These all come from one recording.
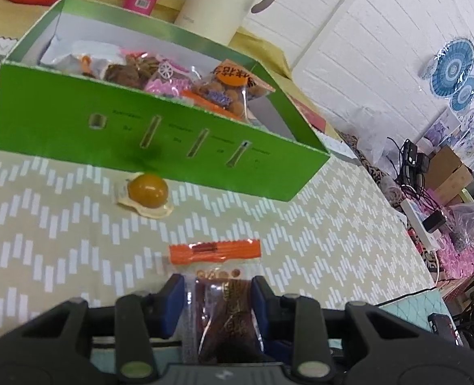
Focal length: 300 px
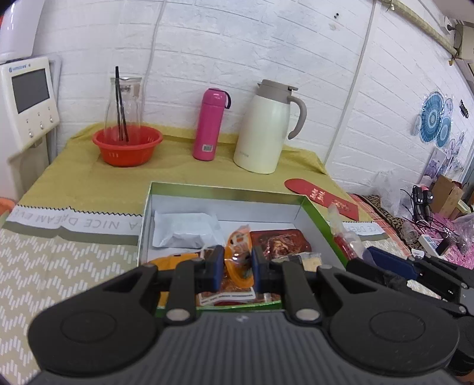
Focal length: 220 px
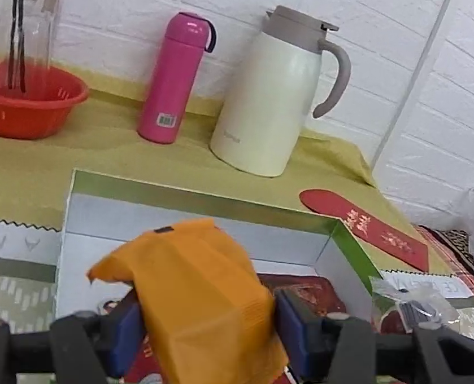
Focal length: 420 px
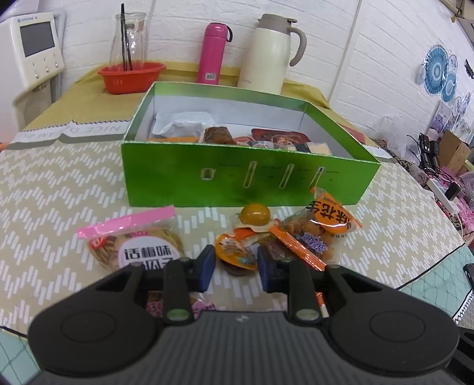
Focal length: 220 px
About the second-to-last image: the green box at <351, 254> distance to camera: 41.5 centimetres
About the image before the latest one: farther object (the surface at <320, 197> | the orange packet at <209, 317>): the surface at <320, 197>
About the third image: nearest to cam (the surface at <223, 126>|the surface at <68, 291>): the surface at <68, 291>
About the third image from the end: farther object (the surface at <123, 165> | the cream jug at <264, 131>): the cream jug at <264, 131>
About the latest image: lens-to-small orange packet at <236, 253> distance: 16.3 centimetres
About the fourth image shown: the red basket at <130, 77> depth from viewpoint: 40.0 centimetres
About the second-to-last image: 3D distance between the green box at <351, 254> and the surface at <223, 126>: 32.6 centimetres
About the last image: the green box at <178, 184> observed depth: 18.5 centimetres
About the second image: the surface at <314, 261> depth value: 29.2 centimetres
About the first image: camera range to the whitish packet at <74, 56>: 25.2 centimetres
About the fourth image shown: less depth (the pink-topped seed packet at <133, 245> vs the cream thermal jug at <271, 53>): the pink-topped seed packet
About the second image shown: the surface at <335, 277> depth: 8.6 centimetres
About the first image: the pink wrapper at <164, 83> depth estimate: 27.0 centimetres
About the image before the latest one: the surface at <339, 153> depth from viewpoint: 79.8 centimetres
